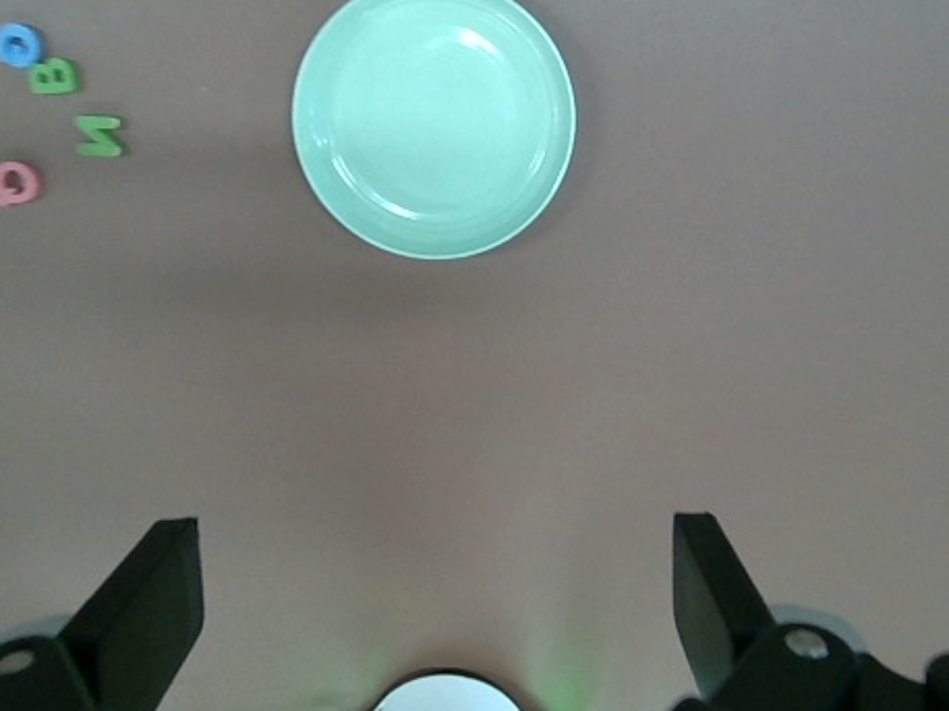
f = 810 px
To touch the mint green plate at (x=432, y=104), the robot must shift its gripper 1.0 inches left, 4.2 inches up and 16.9 inches forward.
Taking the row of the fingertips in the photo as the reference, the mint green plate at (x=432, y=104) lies above it.
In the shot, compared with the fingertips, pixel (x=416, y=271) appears higher.
